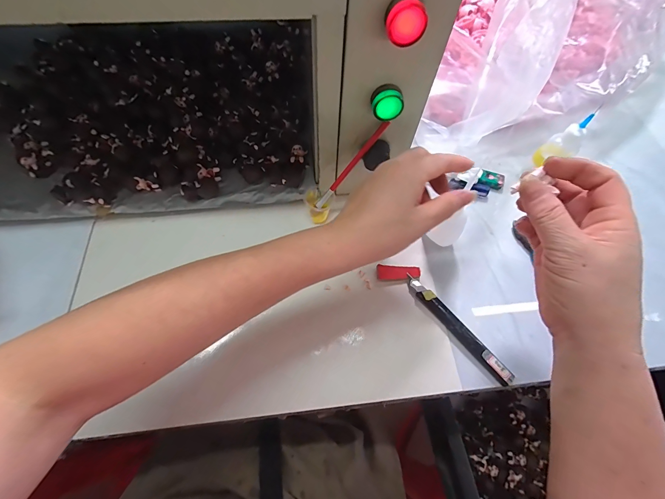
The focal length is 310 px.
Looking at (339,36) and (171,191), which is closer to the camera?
(339,36)

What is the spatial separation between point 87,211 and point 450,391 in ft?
1.485

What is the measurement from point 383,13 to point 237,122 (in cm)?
24.3

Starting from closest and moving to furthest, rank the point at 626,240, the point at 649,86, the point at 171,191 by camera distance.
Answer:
the point at 626,240
the point at 171,191
the point at 649,86

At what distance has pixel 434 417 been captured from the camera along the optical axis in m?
0.475

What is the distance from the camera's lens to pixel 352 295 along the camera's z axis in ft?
1.135

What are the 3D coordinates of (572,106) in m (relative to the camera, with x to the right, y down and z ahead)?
(0.307, -0.183, 0.390)

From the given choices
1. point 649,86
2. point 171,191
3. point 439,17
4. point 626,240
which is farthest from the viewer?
point 649,86

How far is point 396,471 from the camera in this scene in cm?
42.7

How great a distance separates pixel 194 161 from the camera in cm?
37.4

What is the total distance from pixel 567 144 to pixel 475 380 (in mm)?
289

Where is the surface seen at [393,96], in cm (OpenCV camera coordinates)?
(5.4, -13.3, 26.5)

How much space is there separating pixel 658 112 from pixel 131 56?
0.884m

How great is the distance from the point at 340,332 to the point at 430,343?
9.5 cm

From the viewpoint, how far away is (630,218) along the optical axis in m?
0.205

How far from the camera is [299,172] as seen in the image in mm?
390

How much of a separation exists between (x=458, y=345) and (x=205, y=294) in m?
0.254

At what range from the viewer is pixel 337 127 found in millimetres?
308

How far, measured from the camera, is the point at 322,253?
22.1 cm

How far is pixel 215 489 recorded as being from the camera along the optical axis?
1.119 feet

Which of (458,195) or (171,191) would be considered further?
(171,191)

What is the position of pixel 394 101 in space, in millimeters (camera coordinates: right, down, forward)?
(55, -131, 270)

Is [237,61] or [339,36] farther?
[237,61]
